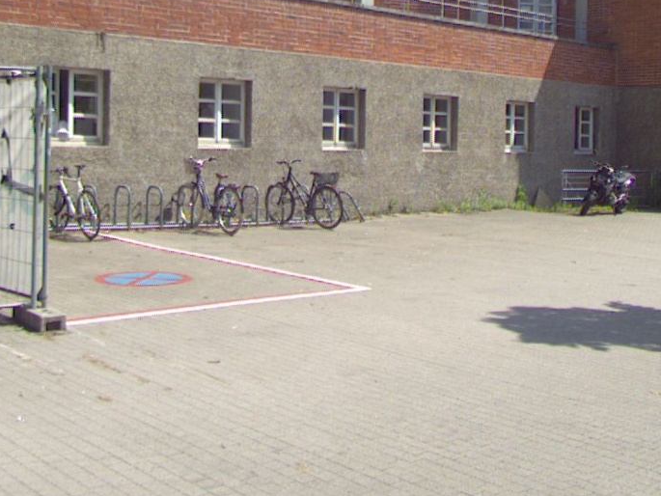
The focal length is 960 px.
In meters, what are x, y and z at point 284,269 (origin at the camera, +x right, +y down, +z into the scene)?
(-0.54, 0.23, 11.01)

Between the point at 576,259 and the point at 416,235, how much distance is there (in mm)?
2897

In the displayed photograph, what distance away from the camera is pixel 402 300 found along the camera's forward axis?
9321 millimetres

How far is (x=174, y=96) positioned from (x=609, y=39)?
14461 millimetres

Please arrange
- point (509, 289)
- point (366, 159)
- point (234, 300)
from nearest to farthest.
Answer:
1. point (234, 300)
2. point (509, 289)
3. point (366, 159)

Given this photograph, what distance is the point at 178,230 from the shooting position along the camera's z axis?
49.1 ft

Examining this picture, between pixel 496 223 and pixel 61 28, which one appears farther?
pixel 496 223

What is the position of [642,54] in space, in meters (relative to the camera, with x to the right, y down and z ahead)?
(8.10, -4.89, 25.15)

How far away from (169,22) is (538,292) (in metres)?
8.44

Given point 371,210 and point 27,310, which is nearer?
point 27,310

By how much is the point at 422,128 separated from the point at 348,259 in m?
8.55

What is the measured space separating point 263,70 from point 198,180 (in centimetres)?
276

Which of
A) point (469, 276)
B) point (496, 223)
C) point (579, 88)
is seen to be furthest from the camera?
point (579, 88)

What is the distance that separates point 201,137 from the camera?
16.6m

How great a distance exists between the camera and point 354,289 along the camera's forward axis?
9779mm

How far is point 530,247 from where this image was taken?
14409 millimetres

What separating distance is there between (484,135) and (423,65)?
2.56 m

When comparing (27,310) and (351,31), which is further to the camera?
(351,31)

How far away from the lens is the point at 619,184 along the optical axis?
21936 millimetres

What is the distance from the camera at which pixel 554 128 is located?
23689 mm

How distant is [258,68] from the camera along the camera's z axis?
17.0 meters

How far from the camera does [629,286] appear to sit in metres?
10.9

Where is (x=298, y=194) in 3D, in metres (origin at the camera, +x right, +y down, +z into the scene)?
(-0.57, -0.90, 16.69)
